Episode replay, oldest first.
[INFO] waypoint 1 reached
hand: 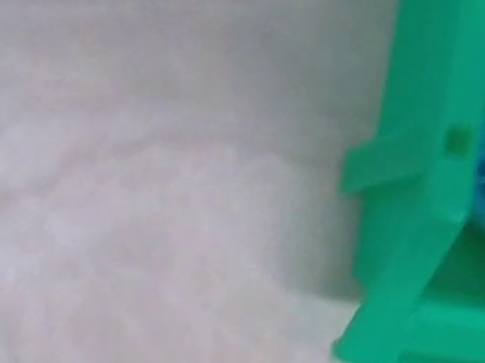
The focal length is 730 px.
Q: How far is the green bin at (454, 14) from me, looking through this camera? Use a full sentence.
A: The z-distance from the camera to the green bin at (454, 14) is 16.4 cm.
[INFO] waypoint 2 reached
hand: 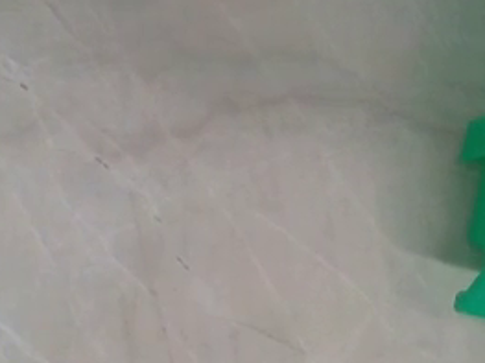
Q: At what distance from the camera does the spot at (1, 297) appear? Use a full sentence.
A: The distance between the lens and the spot at (1, 297) is 21.5 cm.
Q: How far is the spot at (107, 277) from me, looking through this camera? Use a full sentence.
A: The camera depth at the spot at (107, 277) is 22.0 cm.
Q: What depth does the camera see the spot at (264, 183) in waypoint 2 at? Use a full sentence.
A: The camera sees the spot at (264, 183) in waypoint 2 at a depth of 23.0 cm.
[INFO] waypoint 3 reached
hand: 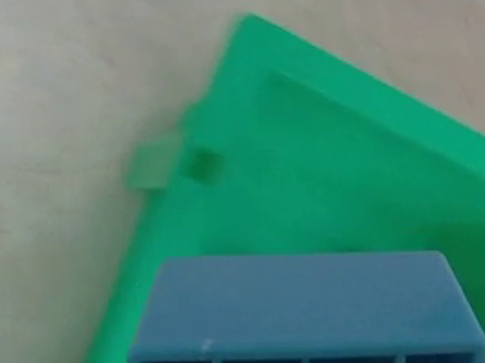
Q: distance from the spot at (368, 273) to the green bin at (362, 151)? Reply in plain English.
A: Straight-line distance, the spot at (368, 273) to the green bin at (362, 151): 11.3 cm.
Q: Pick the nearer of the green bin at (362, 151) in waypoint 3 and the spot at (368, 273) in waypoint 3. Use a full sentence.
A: Comparing the green bin at (362, 151) in waypoint 3 and the spot at (368, 273) in waypoint 3, the smaller distance from the camera belongs to the spot at (368, 273) in waypoint 3.
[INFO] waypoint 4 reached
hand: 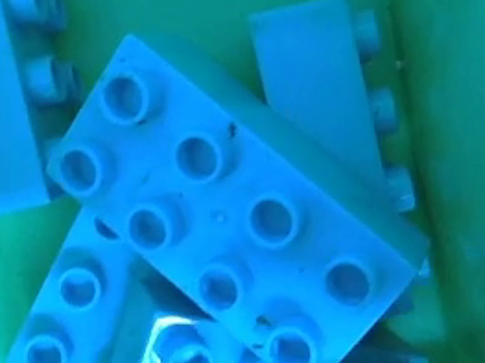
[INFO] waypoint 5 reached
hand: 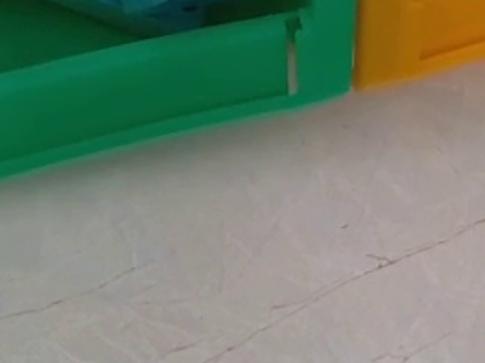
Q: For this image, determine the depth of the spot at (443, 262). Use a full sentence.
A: The spot at (443, 262) has a depth from the camera of 21.5 cm.
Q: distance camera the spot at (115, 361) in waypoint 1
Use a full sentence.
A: Relative to the camera, the spot at (115, 361) in waypoint 1 sits at a depth of 21.6 cm.
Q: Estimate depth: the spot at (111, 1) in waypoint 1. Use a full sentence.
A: From where the picture was taken, the spot at (111, 1) in waypoint 1 is about 22.7 cm away.
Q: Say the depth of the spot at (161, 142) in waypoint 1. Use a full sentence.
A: Looking through the camera, the spot at (161, 142) in waypoint 1 is about 22.5 cm away.
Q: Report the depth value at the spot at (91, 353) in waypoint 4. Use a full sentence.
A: The camera depth at the spot at (91, 353) in waypoint 4 is 15.7 cm.
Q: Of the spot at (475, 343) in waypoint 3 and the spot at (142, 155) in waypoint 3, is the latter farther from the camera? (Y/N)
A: Y
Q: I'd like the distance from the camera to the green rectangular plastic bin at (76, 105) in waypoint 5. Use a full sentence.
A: From the lens, the green rectangular plastic bin at (76, 105) in waypoint 5 is about 16.9 cm away.
